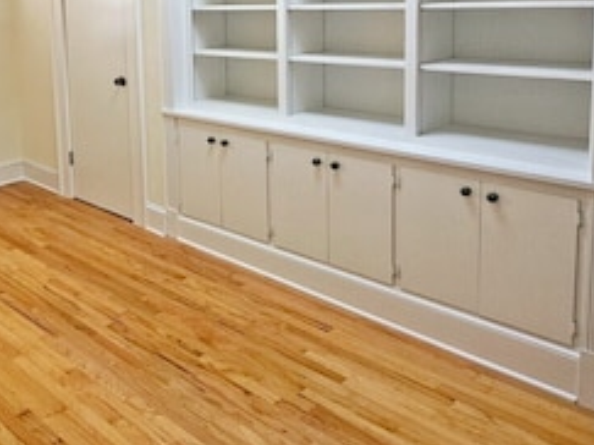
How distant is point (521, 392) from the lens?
2.98 metres

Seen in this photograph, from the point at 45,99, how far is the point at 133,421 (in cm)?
323

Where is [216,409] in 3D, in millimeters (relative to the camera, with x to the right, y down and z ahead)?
(-325, 676, 2698)

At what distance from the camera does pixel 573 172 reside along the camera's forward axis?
2.80 meters

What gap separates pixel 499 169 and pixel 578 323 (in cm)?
61

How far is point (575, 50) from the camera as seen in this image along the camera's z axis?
3.13 metres

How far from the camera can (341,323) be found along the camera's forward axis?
340cm

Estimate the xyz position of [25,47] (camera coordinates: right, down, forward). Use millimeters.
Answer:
(-2171, -1393, 5124)

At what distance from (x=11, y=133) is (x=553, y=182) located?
163 inches

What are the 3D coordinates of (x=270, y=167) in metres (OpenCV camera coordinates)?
(-0.16, -0.30, 3.69)

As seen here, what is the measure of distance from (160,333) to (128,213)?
1588mm

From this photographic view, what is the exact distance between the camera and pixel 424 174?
3.14m

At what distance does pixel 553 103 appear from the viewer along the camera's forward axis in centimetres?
326

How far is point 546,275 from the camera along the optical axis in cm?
292

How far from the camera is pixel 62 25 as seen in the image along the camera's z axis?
4670mm

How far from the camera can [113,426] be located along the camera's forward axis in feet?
8.38

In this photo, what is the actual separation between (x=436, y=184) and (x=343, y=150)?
47 cm

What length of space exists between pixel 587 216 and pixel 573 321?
1.31 ft
